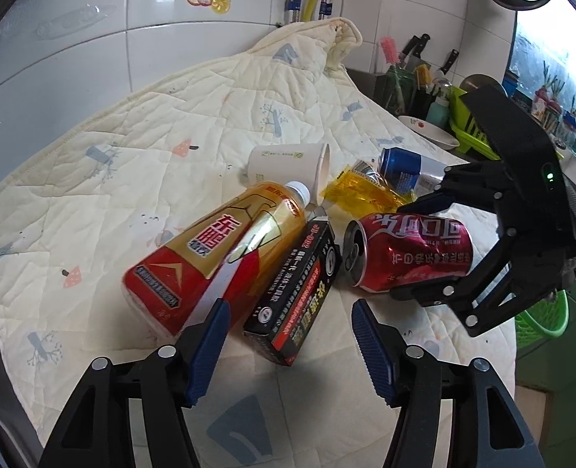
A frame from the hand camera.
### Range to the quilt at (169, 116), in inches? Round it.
Approximately 10 in

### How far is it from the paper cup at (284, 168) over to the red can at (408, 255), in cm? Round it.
Approximately 15 cm

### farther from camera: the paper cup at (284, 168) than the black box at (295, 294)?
Yes

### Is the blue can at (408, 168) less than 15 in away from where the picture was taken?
Yes

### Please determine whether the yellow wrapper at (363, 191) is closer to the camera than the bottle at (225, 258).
No

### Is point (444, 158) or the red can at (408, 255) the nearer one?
The red can at (408, 255)

